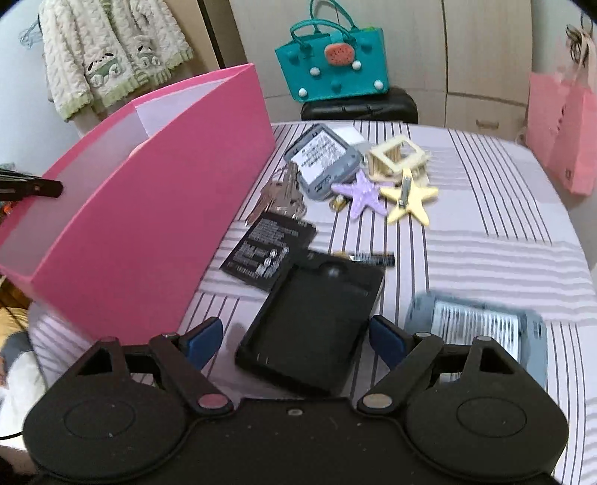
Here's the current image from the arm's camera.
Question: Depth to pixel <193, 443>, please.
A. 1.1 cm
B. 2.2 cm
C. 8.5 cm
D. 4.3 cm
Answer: D

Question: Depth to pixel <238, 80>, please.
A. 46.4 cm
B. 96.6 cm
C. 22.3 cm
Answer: C

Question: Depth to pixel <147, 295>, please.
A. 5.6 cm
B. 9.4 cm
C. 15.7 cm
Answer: C

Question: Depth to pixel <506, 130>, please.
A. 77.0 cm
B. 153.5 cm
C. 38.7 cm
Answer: A

